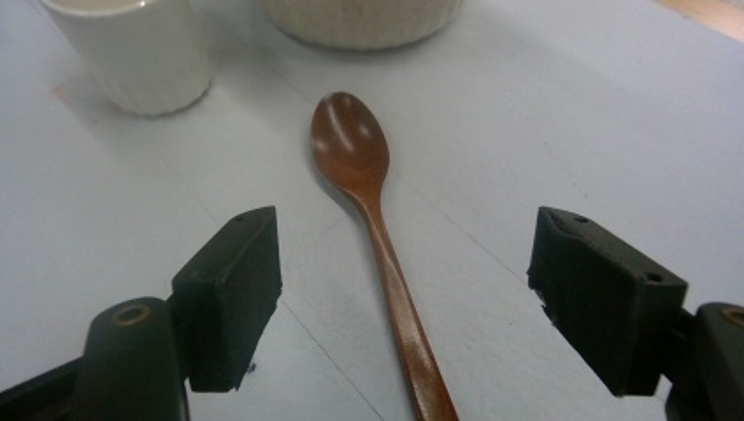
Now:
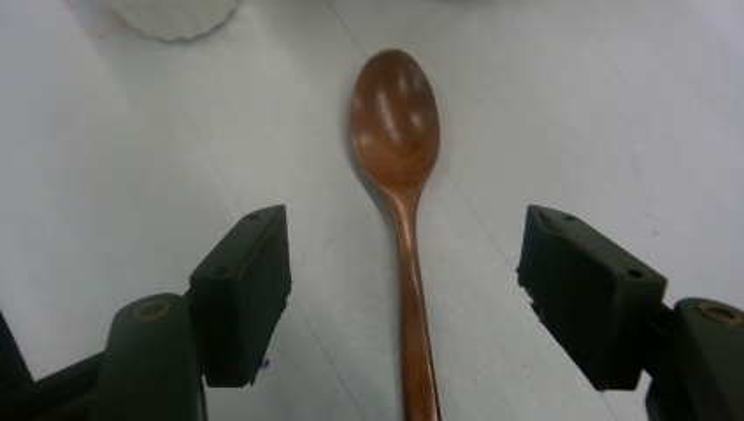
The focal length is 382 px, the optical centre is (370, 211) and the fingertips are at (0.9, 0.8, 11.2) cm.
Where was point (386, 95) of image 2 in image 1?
[337, 119]
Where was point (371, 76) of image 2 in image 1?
[322, 110]
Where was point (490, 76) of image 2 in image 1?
[418, 106]
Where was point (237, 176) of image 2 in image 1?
[219, 207]
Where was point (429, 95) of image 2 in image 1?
[371, 116]
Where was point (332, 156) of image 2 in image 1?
[301, 180]
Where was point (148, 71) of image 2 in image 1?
[136, 140]
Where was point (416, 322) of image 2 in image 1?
[400, 299]
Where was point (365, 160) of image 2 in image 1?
[329, 174]
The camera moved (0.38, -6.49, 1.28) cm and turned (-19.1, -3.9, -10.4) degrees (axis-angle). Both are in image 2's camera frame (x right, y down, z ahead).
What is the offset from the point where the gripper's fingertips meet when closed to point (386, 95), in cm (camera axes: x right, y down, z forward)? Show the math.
Same point in image 1: (337, 119)
Lens distortion: small
Corrected for the turn = (337, 119) rotated by (19.1, 3.9, 10.4) degrees = (393, -36)
Shift in y = -36 - 95 = -131 px
Pixels from centre = -36 - 211 = -247 px
Depth = (focal length * move down - pixels from centre * move ahead) / shift = (382 * (-6.49) - (-247) * 1.28) / (-131) = (-2479.18 - (-316.16)) / (-131) = -2163.02 / (-131) = 16.5 cm
Right of the camera = (x - centre x) * depth / focal length = (386 - 370) * 16.5 / 382 = 0.7 cm
Down from the camera = (y - centre y) * depth / focal length = (95 - 211) * 16.5 / 382 = -5.0 cm
Offset = (right, down, depth) - fingertips = (0.7, -5.0, 16.5) - (0.9, 0.8, 11.2) = (-0.2, -5.8, 5.3) cm
If I closed now, would that point be between the fingertips? no
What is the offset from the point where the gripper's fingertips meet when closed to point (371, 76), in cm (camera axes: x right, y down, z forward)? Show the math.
Same point in image 1: (322, 110)
Lens distortion: small
Corrected for the turn = (322, 110) rotated by (19.1, 3.9, 10.4) degrees = (377, -50)
Shift in y = -50 - 76 = -126 px
Pixels from centre = -50 - 211 = -261 px
Depth = (focal length * move down - pixels from centre * move ahead) / shift = (382 * (-6.49) - (-261) * 1.28) / (-126) = (-2479.18 - (-334.08)) / (-126) = -2145.1 / (-126) = 17.0 cm
Right of the camera = (x - centre x) * depth / focal length = (371 - 370) * 17.0 / 382 = 0.0 cm
Down from the camera = (y - centre y) * depth / focal length = (76 - 211) * 17.0 / 382 = -6.0 cm
Offset = (right, down, depth) - fingertips = (0.0, -6.0, 17.0) - (0.9, 0.8, 11.2) = (-0.9, -6.8, 5.8) cm
If I closed now, would that point be between the fingertips? no
